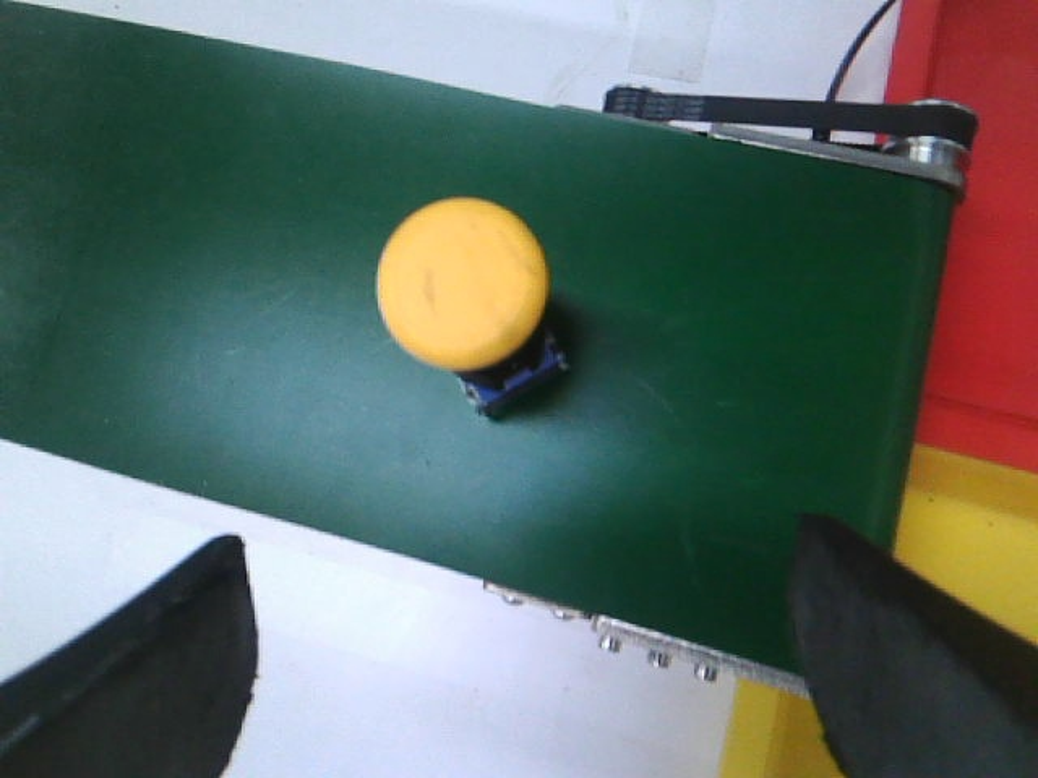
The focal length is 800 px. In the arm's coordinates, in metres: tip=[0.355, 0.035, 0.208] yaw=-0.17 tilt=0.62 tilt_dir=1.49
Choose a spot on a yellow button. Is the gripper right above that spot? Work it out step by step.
Yellow button: pixel (463, 268)
Where the gripper would land: (561, 583)
Gap right in the picture ~ -0.016 m
Gap up in the picture ~ 0.064 m
Picture right, in the arm's axes = (cos(yaw), sin(yaw)) = (cos(-0.17), sin(-0.17)) = (0.986, -0.169)
Picture up, in the arm's axes = (-sin(yaw), cos(yaw)) = (0.169, 0.986)
Move = gap right * picture right + gap up * picture up = -0.016 * (0.986, -0.169) + 0.064 * (0.169, 0.986) = (-0.005, 0.066) m
New position = tip + move = (0.355, 0.035) + (-0.005, 0.066) = (0.350, 0.101) m
Length of the move = sqrt((-0.005)**2 + 0.066**2) = 0.066 m
Lined up (within 0.02 m)? 0.066 >= 0.02, so no
